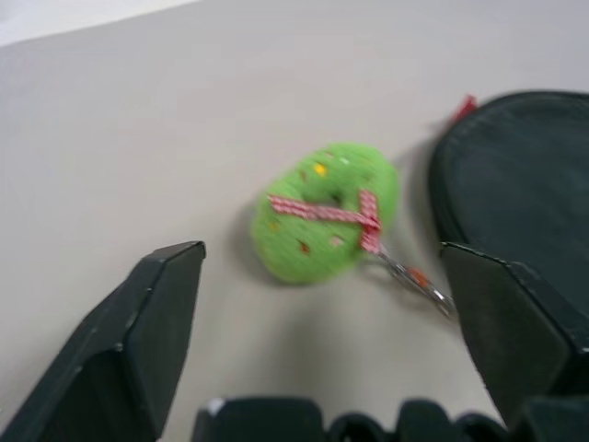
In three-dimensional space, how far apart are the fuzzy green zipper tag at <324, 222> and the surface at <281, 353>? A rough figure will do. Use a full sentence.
The distance separating the fuzzy green zipper tag at <324, 222> and the surface at <281, 353> is roughly 5 centimetres.
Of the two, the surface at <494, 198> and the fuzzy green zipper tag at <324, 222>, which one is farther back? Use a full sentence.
As for the surface at <494, 198> and the fuzzy green zipper tag at <324, 222>, the farther away is the surface at <494, 198>.
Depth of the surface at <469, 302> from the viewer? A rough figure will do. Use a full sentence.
Measured from the camera, the surface at <469, 302> is 9 centimetres away.
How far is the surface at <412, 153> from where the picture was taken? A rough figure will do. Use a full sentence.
Seen from the camera, the surface at <412, 153> lies at a depth of 21 centimetres.
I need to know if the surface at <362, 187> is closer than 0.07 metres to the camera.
no
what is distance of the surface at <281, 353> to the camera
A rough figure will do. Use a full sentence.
The z-distance from the camera to the surface at <281, 353> is 13 centimetres.
